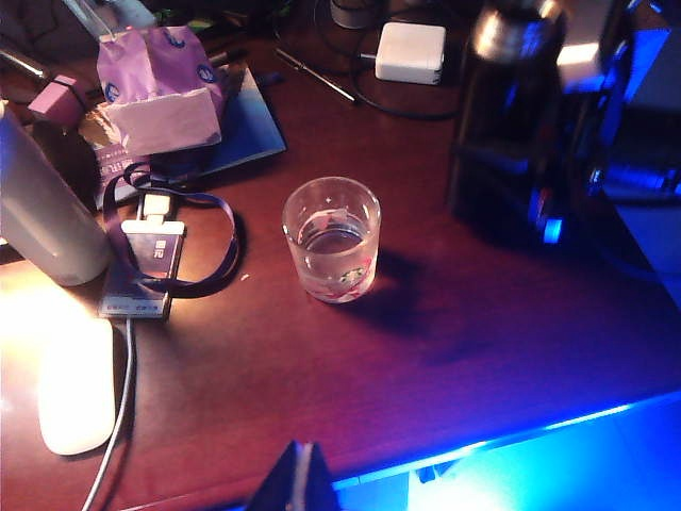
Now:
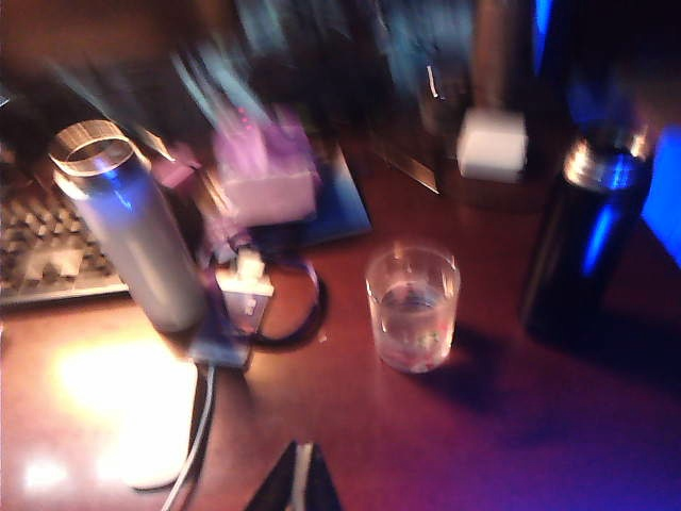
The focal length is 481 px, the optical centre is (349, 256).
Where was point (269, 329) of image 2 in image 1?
[185, 272]
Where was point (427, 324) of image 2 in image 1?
[349, 260]
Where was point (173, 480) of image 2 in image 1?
[105, 442]
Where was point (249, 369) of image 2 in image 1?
[169, 318]
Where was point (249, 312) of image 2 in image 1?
[159, 255]
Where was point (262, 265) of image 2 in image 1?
[167, 200]
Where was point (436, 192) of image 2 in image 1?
[351, 98]
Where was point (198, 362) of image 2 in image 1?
[111, 316]
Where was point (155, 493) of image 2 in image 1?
[87, 456]
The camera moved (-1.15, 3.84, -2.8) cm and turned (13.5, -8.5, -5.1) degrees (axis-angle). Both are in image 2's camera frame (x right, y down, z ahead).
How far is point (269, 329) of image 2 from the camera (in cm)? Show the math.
In image 1: (185, 272)
Lens distortion: small
Corrected for the turn = (185, 272) rotated by (-13.5, 8.5, 5.1) degrees = (252, 374)
Parallax in y = 374 - 329 = 45 px
Pixels from centre = 374 - 256 = 118 px
Depth = (focal length · move down - pixels from centre · move ahead) / parallax = (481 · 3.84 - 118 · (-2.8)) / 45 = (1847.04 - (-330.4)) / 45 = 2177.44 / 45 = 48.4 cm
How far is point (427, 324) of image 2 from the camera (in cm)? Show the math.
In image 1: (349, 260)
Lens distortion: small
Corrected for the turn = (349, 260) rotated by (-13.5, 8.5, 5.1) degrees = (417, 380)
Parallax in y = 380 - 324 = 56 px
Pixels from centre = 380 - 256 = 124 px
Depth = (focal length · move down - pixels from centre · move ahead) / parallax = (481 · 3.84 - 124 · (-2.8)) / 56 = (1847.04 - (-347.2)) / 56 = 2194.24 / 56 = 39.2 cm
